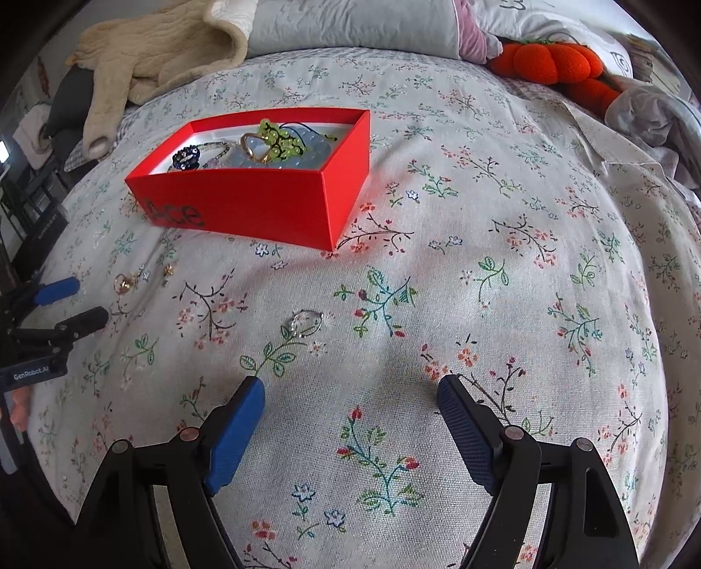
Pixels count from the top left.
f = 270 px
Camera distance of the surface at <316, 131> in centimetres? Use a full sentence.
The depth at the surface at <316, 131> is 16.2 centimeters.
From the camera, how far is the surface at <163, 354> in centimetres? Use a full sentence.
The picture puts the surface at <163, 354> at a depth of 12.8 centimeters.
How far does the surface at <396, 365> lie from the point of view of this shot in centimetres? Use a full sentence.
The distance from the camera to the surface at <396, 365> is 12.8 centimeters.
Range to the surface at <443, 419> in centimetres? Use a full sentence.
The z-distance from the camera to the surface at <443, 419> is 11.1 centimeters.
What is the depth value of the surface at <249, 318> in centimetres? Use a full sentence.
The camera sees the surface at <249, 318> at a depth of 14.0 centimeters.
